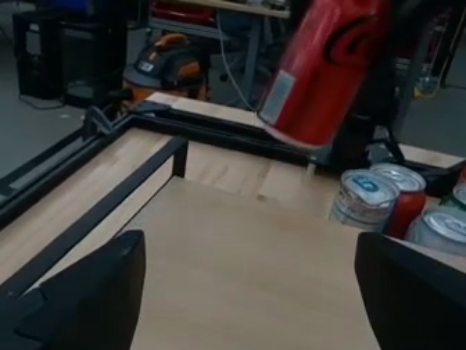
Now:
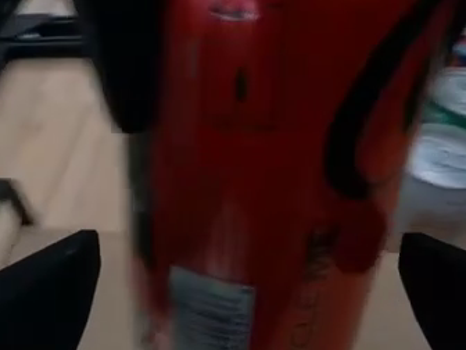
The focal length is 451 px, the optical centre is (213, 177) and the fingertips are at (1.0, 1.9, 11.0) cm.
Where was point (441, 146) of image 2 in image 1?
[455, 220]
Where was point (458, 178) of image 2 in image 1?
[463, 238]
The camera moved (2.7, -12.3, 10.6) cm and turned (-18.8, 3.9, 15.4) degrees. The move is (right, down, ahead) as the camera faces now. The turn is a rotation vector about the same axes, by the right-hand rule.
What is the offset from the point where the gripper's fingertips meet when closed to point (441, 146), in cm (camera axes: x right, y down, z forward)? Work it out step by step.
Match in image 1: (455, 220)
Lens distortion: small
Corrected for the turn = (455, 220) rotated by (18.8, -3.9, -15.4) degrees = (410, 9)
Disparity in y = 9 - 146 = -137 px
Pixels from centre = 9 - 177 = -168 px
Depth = (focal length * move down - pixels from centre * move ahead) / disparity = (451 * (-12.3) - (-168) * 10.6) / (-137) = (-5547.3 - (-1780.8)) / (-137) = -3766.5 / (-137) = 27.5 cm
Right of the camera = (x - centre x) * depth / focal length = (441 - 213) * 27.5 / 451 = 13.9 cm
Down from the camera = (y - centre y) * depth / focal length = (146 - 177) * 27.5 / 451 = -1.9 cm
Offset = (right, down, depth) - fingertips = (13.9, -1.9, 27.5) - (1.0, 1.9, 11.0) = (12.9, -3.8, 16.5) cm
Between the fingers? no
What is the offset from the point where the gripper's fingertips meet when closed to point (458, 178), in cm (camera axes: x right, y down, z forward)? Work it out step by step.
Match in image 1: (463, 238)
Lens distortion: small
Corrected for the turn = (463, 238) rotated by (18.8, -3.9, -15.4) degrees = (419, 26)
Disparity in y = 26 - 178 = -152 px
Pixels from centre = 26 - 177 = -151 px
Depth = (focal length * move down - pixels from centre * move ahead) / disparity = (451 * (-12.3) - (-151) * 10.6) / (-152) = (-5547.3 - (-1600.6)) / (-152) = -3946.7 / (-152) = 26.0 cm
Right of the camera = (x - centre x) * depth / focal length = (458 - 213) * 26.0 / 451 = 14.1 cm
Down from the camera = (y - centre y) * depth / focal length = (178 - 177) * 26.0 / 451 = 0.1 cm
Offset = (right, down, depth) - fingertips = (14.1, 0.1, 26.0) - (1.0, 1.9, 11.0) = (13.1, -1.8, 15.0) cm
Between the fingers? no
